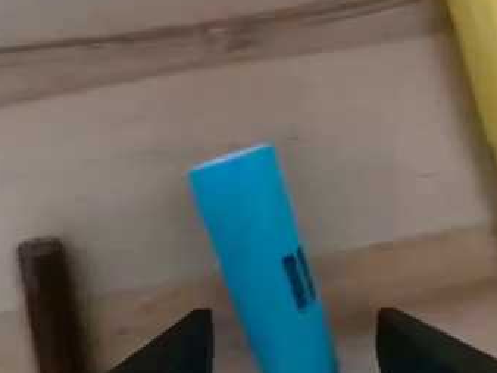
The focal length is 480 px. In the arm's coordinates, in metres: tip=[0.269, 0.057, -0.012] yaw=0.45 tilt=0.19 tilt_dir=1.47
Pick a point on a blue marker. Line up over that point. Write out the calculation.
Blue marker: at (287, 348)
Where the gripper would land: (299, 334)
Error right in the picture ≈ -0.005 m
Error up in the picture ≈ 0.003 m
Picture right, in the arm's axes = (cos(yaw), sin(yaw)) = (cos(0.45), sin(0.45)) = (0.900, 0.435)
Picture up, in the arm's axes = (-sin(yaw), cos(yaw)) = (-0.435, 0.900)
Move = error right * picture right + error up * picture up = -0.005 * (0.900, 0.435) + 0.003 * (-0.435, 0.900) = (-0.006, 0.001) m
New position = tip + move = (0.269, 0.057) + (-0.006, 0.001) = (0.263, 0.058) m
Length of the move = sqrt((-0.006)^2 + 0.001^2) = 0.006 m
Lined up already (within 0.02 m)? 0.006 < 0.02, so yes
